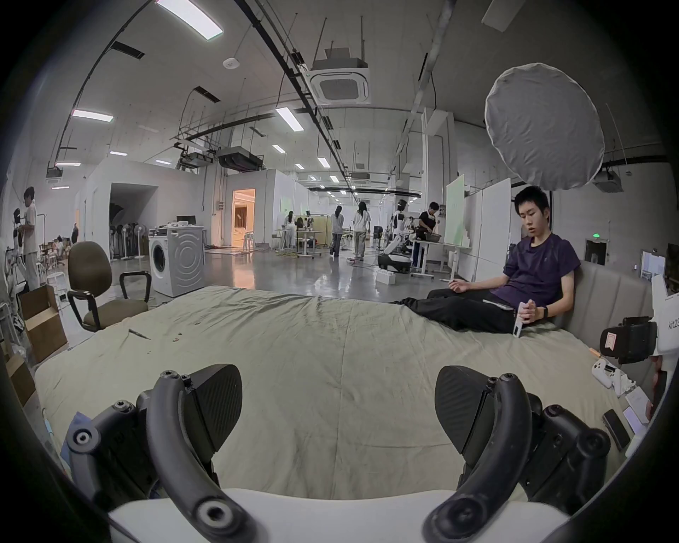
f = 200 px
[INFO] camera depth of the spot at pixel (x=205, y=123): 4.51 meters.
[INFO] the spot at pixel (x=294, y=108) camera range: 3.66 meters.
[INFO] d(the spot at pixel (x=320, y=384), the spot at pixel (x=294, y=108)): 5.35 meters.
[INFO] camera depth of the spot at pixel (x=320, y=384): 0.42 meters.
